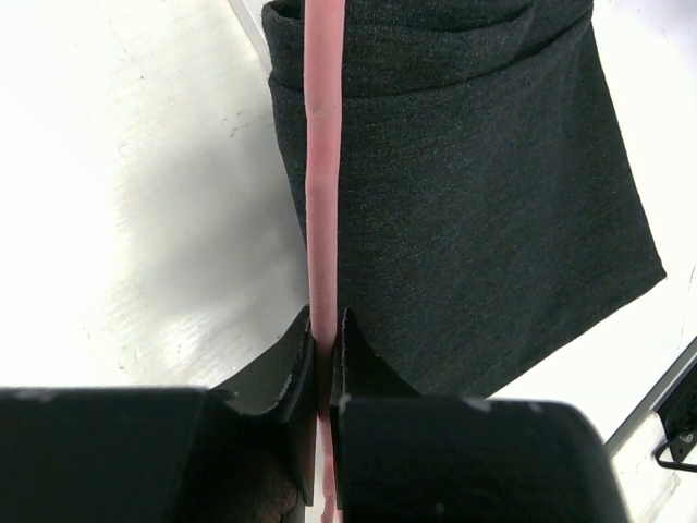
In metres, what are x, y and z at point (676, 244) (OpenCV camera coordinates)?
(0.305, -0.018, 0.389)

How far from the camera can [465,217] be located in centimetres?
23.4

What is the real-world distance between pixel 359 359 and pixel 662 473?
501 mm

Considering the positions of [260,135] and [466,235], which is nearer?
[260,135]

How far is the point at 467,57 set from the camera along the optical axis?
0.191m

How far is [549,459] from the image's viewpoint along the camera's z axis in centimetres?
3.1

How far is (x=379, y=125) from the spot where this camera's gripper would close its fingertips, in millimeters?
83

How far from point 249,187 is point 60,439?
191 mm

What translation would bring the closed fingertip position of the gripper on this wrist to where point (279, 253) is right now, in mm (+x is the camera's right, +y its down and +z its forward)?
(-30, -23, 76)

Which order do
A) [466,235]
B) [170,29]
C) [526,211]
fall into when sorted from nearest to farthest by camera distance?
[170,29], [466,235], [526,211]

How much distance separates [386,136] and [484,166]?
77 millimetres

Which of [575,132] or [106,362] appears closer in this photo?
[106,362]

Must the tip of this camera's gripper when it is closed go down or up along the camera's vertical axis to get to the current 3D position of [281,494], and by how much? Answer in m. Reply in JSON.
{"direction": "down", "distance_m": 0.018}

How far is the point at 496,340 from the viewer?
0.278 meters

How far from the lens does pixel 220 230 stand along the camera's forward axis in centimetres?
21.1

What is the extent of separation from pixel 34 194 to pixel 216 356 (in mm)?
108

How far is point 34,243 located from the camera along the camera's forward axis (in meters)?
0.178

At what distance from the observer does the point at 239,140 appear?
0.209 metres

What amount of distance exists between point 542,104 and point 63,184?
25.6cm

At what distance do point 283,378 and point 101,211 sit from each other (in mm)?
148

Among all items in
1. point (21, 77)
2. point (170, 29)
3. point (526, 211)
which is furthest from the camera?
point (526, 211)

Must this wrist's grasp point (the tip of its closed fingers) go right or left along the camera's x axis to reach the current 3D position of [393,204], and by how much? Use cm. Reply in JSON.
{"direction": "right", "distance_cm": 2.7}

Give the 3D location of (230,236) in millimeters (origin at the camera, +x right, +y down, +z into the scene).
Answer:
(-58, -14, 213)

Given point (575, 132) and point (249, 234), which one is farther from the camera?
point (575, 132)

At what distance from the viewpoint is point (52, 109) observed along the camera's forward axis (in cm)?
17.5

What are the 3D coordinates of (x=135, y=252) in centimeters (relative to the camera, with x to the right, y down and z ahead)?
(-9.7, -0.6, 19.5)

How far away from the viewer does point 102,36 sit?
0.179m
